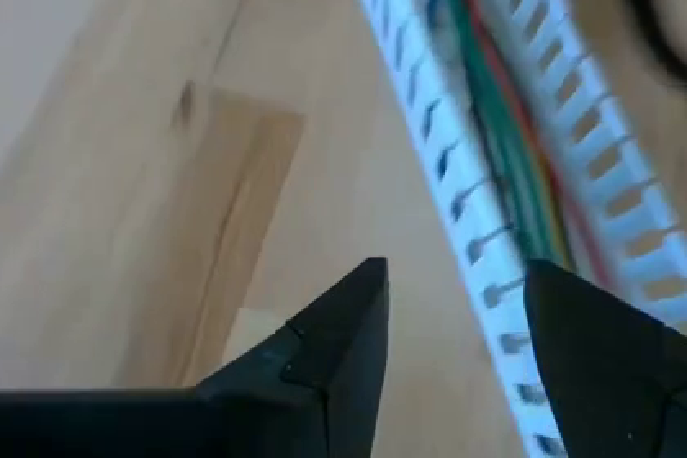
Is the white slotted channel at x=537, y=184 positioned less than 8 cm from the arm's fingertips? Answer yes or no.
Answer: No
